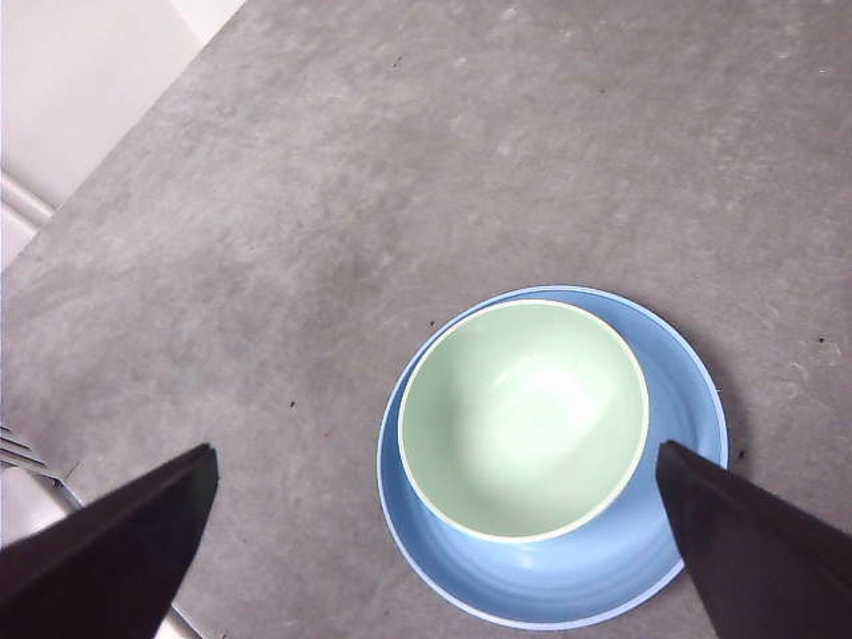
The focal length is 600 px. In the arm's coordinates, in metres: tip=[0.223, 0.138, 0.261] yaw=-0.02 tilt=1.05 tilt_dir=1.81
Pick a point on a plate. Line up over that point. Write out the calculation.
Plate: pixel (626, 571)
Spot straight below the gripper: (628, 637)
Gap right in the image ~ 0.005 m
Gap up in the image ~ 0.029 m
Image right, in the arm's axes = (cos(yaw), sin(yaw)) = (cos(-0.02), sin(-0.02)) = (1.000, -0.020)
Image up, in the arm's axes = (-sin(yaw), cos(yaw)) = (0.020, 1.000)
Move = gap right * image right + gap up * image up = 0.005 * (1.000, -0.020) + 0.029 * (0.020, 1.000) = (0.006, 0.029) m
Target = tip + move = (0.223, 0.138) + (0.006, 0.029) = (0.229, 0.167) m
Length of the move = sqrt(0.006**2 + 0.029**2) = 0.030 m
Lined up before the move (within 0.02 m)? 0.030 >= 0.02, so no
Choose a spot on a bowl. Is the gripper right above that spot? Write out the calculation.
Bowl: pixel (522, 418)
Spot straight below the gripper: (628, 637)
Gap right in the image ~ -0.040 m
Gap up in the image ~ 0.120 m
Image right, in the arm's axes = (cos(yaw), sin(yaw)) = (cos(-0.02), sin(-0.02)) = (1.000, -0.020)
Image up, in the arm's axes = (-sin(yaw), cos(yaw)) = (0.020, 1.000)
Move = gap right * image right + gap up * image up = -0.040 * (1.000, -0.020) + 0.120 * (0.020, 1.000) = (-0.038, 0.121) m
Target = tip + move = (0.223, 0.138) + (-0.038, 0.121) = (0.185, 0.259) m
Length of the move = sqrt((-0.038)**2 + 0.121**2) = 0.127 m
Lined up (within 0.02 m)? 0.127 >= 0.02, so no
